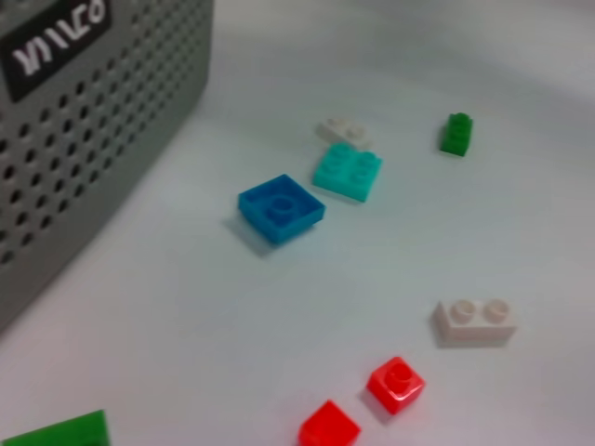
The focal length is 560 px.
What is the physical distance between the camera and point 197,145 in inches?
12.90

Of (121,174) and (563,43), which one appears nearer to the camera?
(121,174)

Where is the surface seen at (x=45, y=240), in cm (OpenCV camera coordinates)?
(-9.3, 0.5, 21.6)

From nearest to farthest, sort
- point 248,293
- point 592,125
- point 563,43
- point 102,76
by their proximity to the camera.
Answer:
1. point 102,76
2. point 248,293
3. point 592,125
4. point 563,43

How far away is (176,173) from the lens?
0.307m

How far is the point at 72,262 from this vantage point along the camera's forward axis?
9.95 inches

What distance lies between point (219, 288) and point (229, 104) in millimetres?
154

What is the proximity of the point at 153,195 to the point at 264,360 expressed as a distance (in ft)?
0.365

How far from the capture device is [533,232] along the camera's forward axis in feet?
1.023

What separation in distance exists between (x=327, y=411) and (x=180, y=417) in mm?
54

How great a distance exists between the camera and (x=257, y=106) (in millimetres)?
367

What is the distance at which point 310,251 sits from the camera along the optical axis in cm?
27.8

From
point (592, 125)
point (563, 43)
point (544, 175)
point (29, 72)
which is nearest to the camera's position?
point (29, 72)

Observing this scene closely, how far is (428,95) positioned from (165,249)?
0.236 m

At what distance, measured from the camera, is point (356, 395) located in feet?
0.736

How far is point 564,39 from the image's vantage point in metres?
0.515

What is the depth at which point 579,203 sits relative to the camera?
1.103ft

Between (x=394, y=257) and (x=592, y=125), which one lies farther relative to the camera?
(x=592, y=125)

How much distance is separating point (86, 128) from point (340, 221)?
0.135 m

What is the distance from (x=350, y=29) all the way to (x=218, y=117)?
180 mm

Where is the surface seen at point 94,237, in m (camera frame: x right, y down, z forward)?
(-0.092, 0.005, 0.265)

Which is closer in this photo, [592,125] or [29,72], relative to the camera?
[29,72]

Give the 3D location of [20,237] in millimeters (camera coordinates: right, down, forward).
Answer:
(-95, 4, 202)
